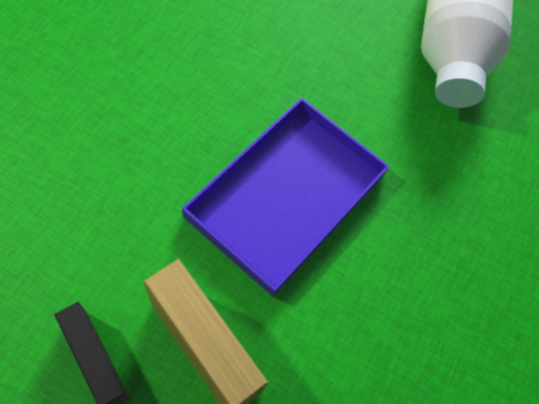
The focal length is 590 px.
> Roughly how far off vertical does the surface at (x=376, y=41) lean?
90 degrees
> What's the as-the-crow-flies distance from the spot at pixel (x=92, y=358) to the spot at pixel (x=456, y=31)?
28.6 cm
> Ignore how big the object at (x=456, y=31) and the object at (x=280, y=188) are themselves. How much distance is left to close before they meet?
5.9 cm
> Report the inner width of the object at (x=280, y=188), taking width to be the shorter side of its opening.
6.9 cm
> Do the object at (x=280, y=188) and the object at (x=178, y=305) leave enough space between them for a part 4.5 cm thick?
no
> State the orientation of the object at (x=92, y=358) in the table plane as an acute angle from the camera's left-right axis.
58 degrees
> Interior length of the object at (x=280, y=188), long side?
10.5 cm
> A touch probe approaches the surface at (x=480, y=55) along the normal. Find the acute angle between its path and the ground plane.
53 degrees
